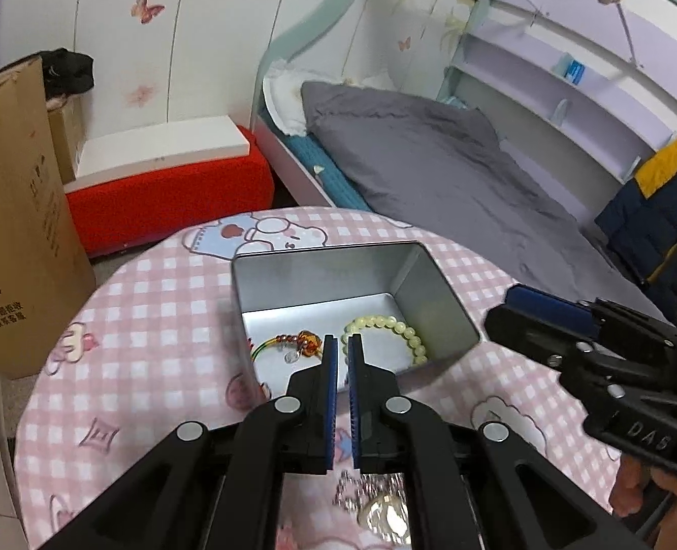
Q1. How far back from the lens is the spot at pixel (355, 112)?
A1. It's roughly 106.6 centimeters from the lens.

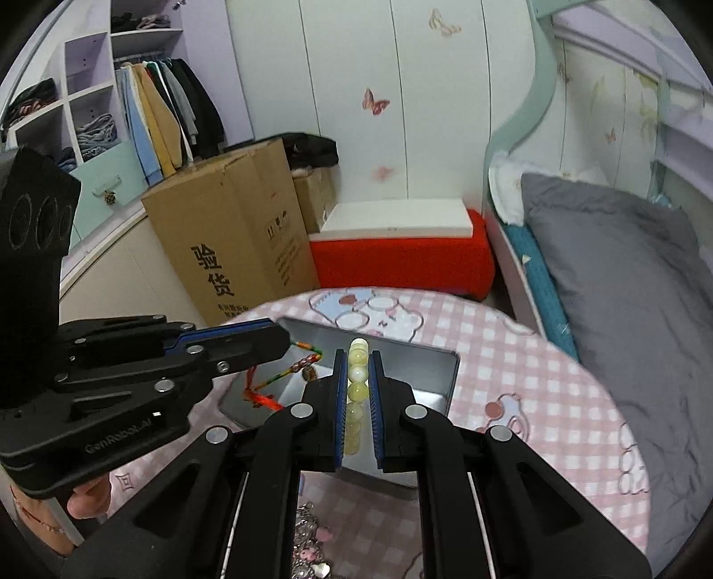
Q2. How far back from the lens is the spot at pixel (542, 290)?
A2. It's roughly 64.7 centimeters from the lens.

